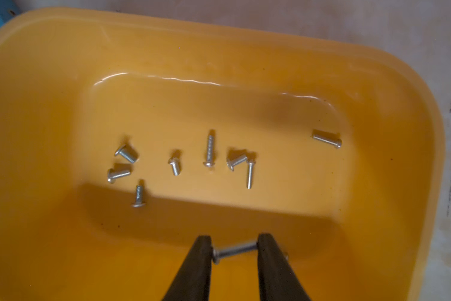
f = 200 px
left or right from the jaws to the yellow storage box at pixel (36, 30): Left.
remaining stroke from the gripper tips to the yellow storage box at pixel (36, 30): 5 cm.
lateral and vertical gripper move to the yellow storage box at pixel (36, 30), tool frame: Left: 10 cm and up: 9 cm.
